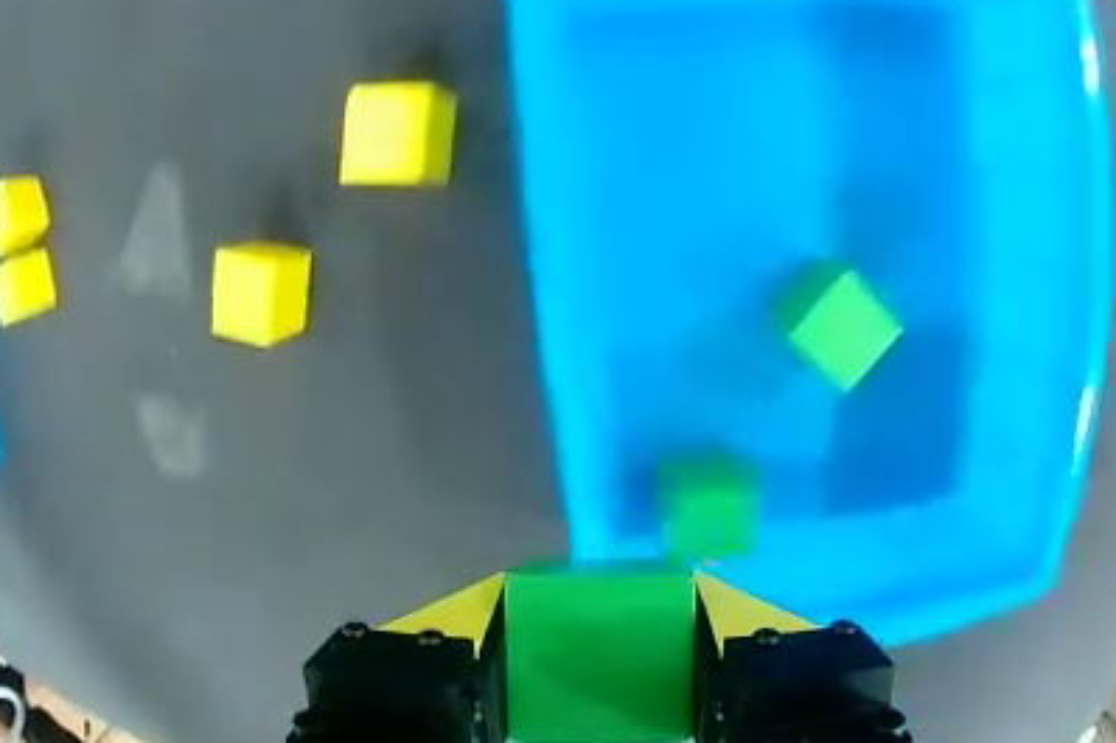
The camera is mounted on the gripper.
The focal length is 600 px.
Q: the green cube @ (710, 492) vs the yellow cube @ (399, 121), which is further away
A: the green cube
Q: Any idea how wide the green cube @ (710, 492) is?
A: 3.3cm
